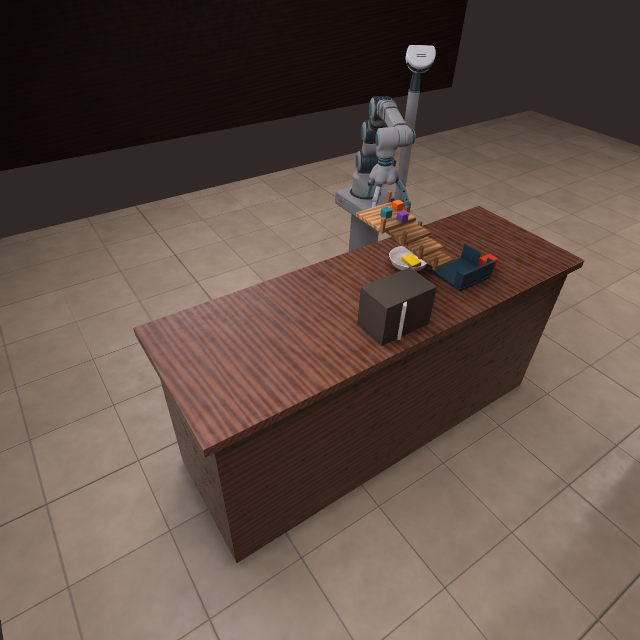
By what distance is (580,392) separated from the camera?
9.167ft

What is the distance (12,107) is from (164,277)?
9.086ft

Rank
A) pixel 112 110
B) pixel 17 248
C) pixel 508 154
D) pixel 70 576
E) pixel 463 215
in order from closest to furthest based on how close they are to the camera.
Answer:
pixel 70 576 < pixel 463 215 < pixel 17 248 < pixel 112 110 < pixel 508 154

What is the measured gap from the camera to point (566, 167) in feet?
17.560

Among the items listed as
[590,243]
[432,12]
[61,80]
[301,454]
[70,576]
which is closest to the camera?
[301,454]

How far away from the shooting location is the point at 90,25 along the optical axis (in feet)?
15.333

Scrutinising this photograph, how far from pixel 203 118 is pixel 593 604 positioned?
5.816 m

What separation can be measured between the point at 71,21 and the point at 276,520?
497.9 centimetres

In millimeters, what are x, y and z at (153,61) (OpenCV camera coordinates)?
(-1780, -2764, 5153)

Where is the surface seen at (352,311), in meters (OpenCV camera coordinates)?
(0.130, -0.034, 1.930)

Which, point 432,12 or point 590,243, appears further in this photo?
point 432,12

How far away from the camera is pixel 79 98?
4955mm

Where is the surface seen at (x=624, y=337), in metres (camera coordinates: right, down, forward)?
(2.006, 0.115, 3.175)

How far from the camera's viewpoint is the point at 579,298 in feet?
11.459

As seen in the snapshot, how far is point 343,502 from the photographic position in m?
2.235

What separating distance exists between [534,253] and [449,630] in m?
1.659

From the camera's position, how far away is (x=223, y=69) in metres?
5.610

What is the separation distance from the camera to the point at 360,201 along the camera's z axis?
2597mm

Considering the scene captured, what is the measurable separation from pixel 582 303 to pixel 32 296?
3880mm

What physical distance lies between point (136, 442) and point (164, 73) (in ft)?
14.522

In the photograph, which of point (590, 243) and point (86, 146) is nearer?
point (590, 243)

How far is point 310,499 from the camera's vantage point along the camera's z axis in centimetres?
207.6

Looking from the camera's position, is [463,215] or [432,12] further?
[432,12]
